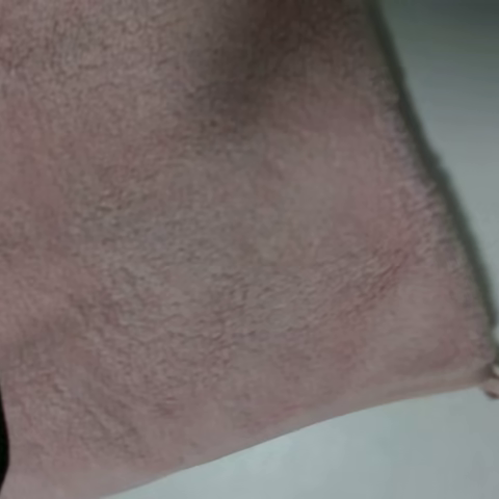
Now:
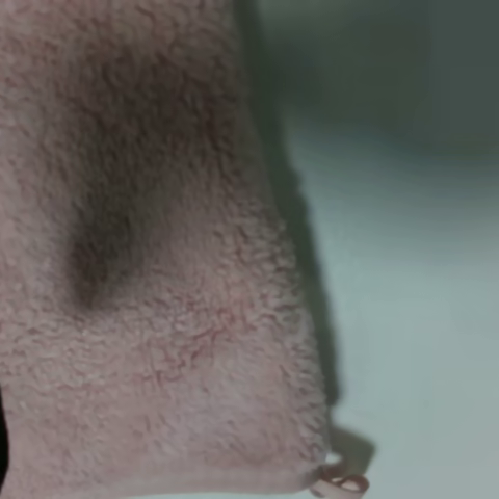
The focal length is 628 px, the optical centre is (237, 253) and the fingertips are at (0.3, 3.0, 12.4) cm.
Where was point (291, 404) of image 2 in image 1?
[459, 315]
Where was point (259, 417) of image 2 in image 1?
[436, 329]
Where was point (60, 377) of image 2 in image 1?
[288, 322]
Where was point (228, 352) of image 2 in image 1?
[406, 282]
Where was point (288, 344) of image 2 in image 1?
[450, 268]
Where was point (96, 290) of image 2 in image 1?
[306, 254]
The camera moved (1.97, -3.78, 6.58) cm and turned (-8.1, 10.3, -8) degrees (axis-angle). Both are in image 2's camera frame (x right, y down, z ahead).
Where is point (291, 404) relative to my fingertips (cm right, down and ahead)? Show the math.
Match in image 1: (459, 315)
Lens distortion: small
Without the rotation = (459, 315) rotated by (8.1, -10.3, 8) degrees = (333, 246)
Parallax in y = 246 - 404 = -158 px
Pixels from centre = 246 - 253 = -7 px
Depth = (focal length * move down - pixels from centre * move ahead) / parallax = (628 * (-3.78) - (-7) * 6.58) / (-158) = (-2373.84 - (-46.06)) / (-158) = -2327.78 / (-158) = 14.7 cm
Right of the camera = (x - centre x) * depth / focal length = (291 - 237) * 14.7 / 628 = 1.3 cm
Down from the camera = (y - centre y) * depth / focal length = (404 - 253) * 14.7 / 628 = 3.5 cm
From the fingertips = (right, down, depth) - fingertips = (1.3, 3.5, 14.7) - (0.3, 3.0, 12.4) = (1.0, 0.5, 2.3) cm
If I closed now, would that point be between the fingertips? no
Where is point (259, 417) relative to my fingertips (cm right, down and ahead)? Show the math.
Match in image 1: (436, 329)
Lens distortion: small
Without the rotation = (436, 329) rotated by (8.1, -10.3, 8) degrees = (310, 257)
Parallax in y = 257 - 417 = -160 px
Pixels from centre = 257 - 253 = 4 px
Depth = (focal length * move down - pixels from centre * move ahead) / parallax = (628 * (-3.78) - 4 * 6.58) / (-160) = (-2373.84 - 26.32) / (-160) = -2400.16 / (-160) = 15.0 cm
Right of the camera = (x - centre x) * depth / focal length = (259 - 237) * 15.0 / 628 = 0.5 cm
Down from the camera = (y - centre y) * depth / focal length = (417 - 253) * 15.0 / 628 = 3.9 cm
From the fingertips = (right, down, depth) - fingertips = (0.5, 3.9, 15.0) - (0.3, 3.0, 12.4) = (0.2, 0.9, 2.6) cm
If I closed now, would that point be between the fingertips? no
